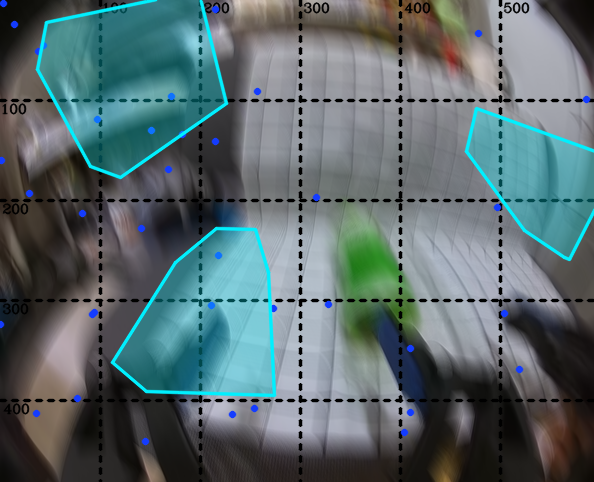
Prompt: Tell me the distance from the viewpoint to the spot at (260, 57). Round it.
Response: roughly 27 cm

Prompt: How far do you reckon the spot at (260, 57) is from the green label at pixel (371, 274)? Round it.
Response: roughly 38 cm

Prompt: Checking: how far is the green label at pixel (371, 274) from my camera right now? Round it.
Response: roughly 19 cm

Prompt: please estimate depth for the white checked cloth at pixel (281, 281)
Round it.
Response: roughly 28 cm

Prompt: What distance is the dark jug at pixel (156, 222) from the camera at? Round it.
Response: roughly 73 cm

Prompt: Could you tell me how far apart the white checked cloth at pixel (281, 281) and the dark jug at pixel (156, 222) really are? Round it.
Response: roughly 70 cm

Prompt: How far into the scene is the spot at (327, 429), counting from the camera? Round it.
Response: roughly 13 cm

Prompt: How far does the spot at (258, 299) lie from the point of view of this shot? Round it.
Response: roughly 25 cm

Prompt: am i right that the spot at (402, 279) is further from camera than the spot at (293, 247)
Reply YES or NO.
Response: NO

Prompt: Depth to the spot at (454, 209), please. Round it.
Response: roughly 36 cm

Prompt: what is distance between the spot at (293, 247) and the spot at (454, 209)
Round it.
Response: roughly 32 cm

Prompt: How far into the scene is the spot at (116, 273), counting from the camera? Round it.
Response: roughly 80 cm

